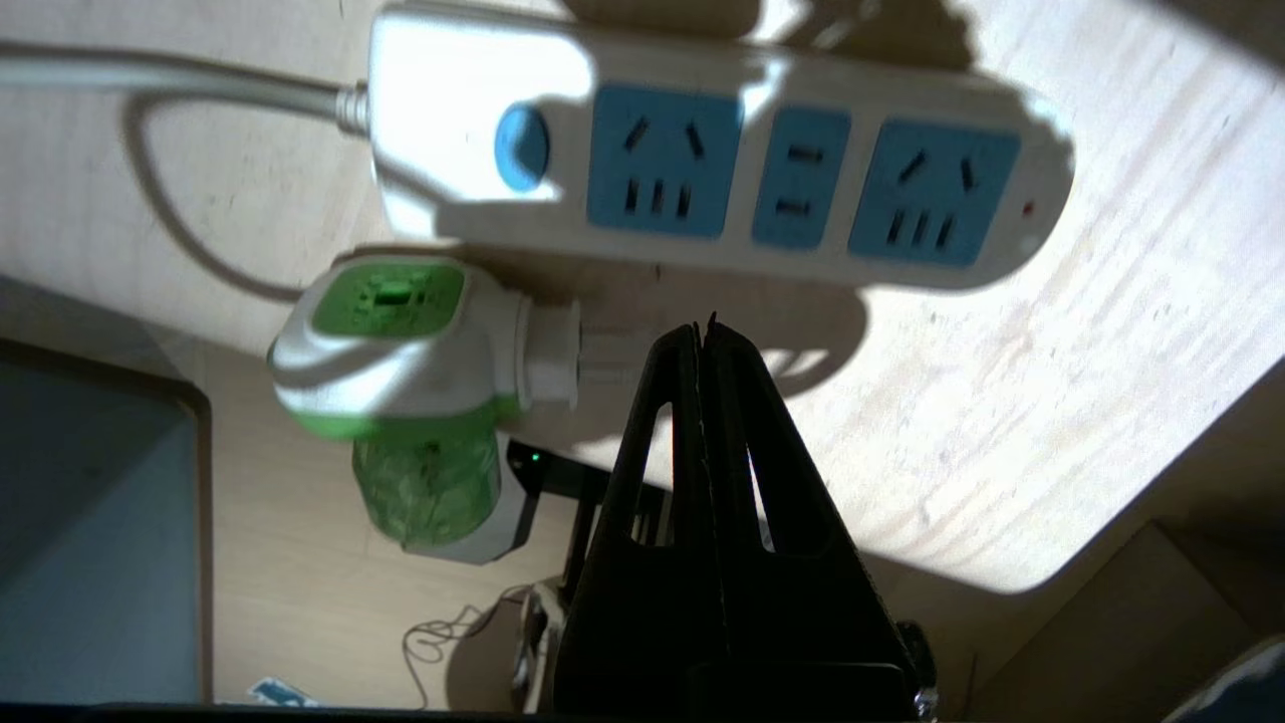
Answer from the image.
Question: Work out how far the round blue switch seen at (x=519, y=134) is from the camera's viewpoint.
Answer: Maybe 157 millimeters.

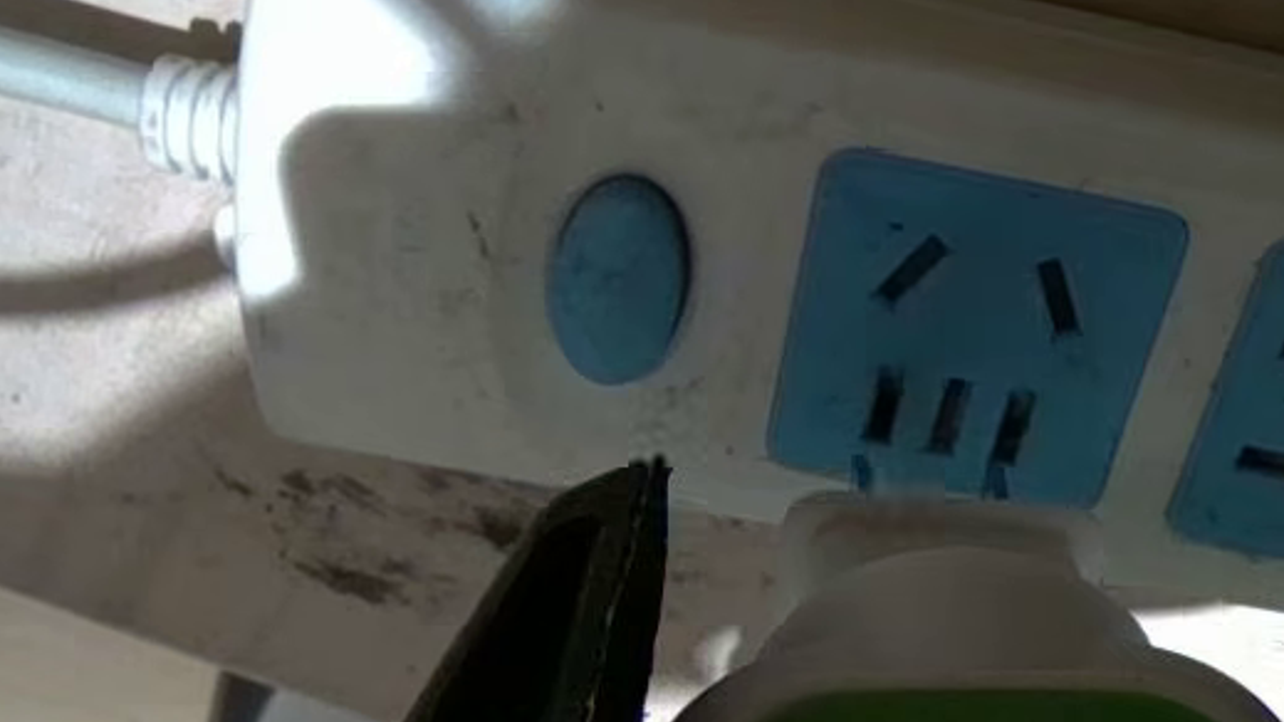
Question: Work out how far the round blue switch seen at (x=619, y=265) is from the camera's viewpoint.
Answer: Maybe 152 millimeters.

